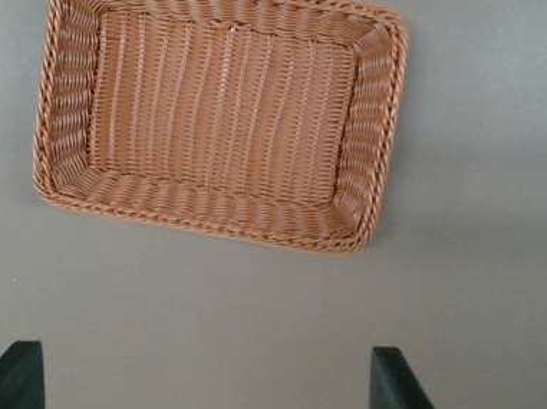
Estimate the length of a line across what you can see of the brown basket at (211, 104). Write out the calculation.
Actual size: about 34.6 cm
Opposite edges: (42, 75), (393, 136)
Size in pixels = sqrt((393 - 42)^2 + (136 - 75)^2) = 356 px
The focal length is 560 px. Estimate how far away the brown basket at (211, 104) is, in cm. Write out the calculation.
Distance = focal length * actual size / size in pixels = 560 * 34.6 / 356 = 54.4 cm
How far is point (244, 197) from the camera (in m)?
0.609
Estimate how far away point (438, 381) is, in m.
0.636
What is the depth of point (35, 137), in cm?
54.9
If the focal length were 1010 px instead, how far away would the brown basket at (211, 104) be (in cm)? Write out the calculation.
Distance = focal length * actual size / size in pixels = 1010 * 34.6 / 356 = 98.2 cm
